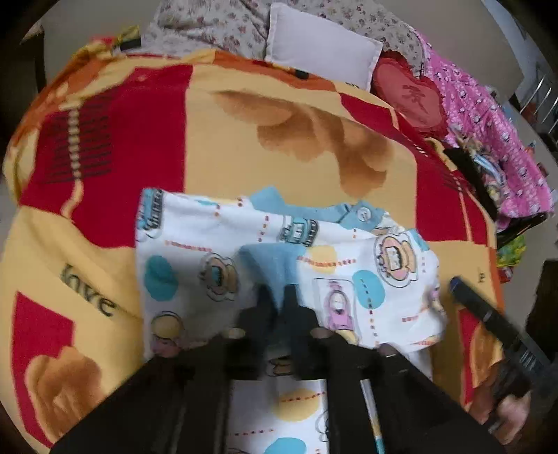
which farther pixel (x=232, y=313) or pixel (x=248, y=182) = pixel (x=248, y=182)
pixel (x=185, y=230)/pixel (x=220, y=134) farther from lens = pixel (x=220, y=134)
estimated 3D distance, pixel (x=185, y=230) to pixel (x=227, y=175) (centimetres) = 5.6
